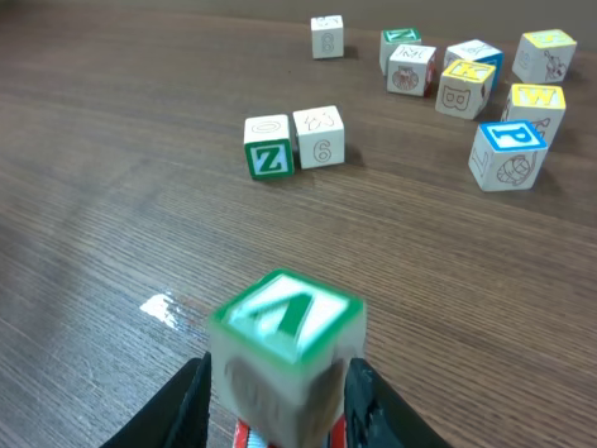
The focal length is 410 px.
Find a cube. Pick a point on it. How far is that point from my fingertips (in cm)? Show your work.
Where the fingertips would meet: at (277, 378), depth ≈ 9.5 cm
Cube: at (507, 153), depth ≈ 22.9 cm
Ahead = object depth − fingertip depth = 22.9 − 9.5 = 13.4 cm
Right of the fingertips ≈ 12.9 cm
Down from the fingertips ≈ -7.6 cm
Total distance = √(ahead² + right² + down²) = √(13.4² + 12.9² + (-7.6)²) = 20.1 cm
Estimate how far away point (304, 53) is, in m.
0.423
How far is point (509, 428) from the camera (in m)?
0.158
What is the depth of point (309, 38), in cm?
44.8
